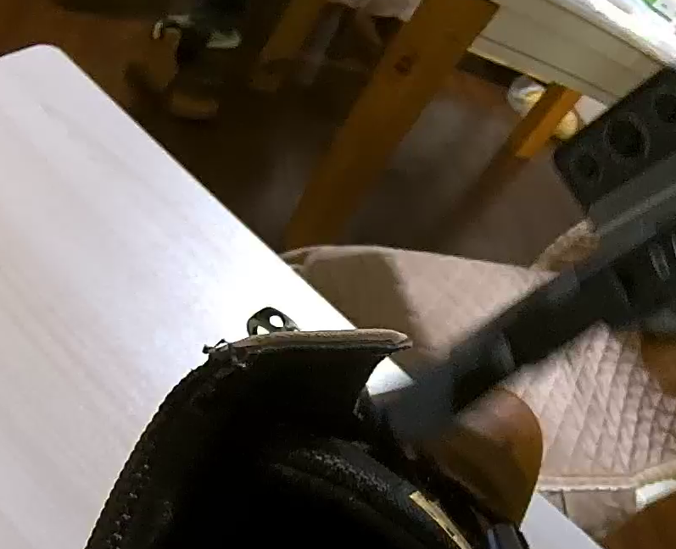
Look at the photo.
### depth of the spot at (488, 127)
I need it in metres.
Around 2.235 metres.

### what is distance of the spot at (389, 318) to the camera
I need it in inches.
Roughly 29.9 inches from the viewpoint.

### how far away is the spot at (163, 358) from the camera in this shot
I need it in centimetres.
Its depth is about 32.1 centimetres.

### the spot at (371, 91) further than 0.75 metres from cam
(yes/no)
yes

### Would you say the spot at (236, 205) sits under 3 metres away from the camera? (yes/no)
yes

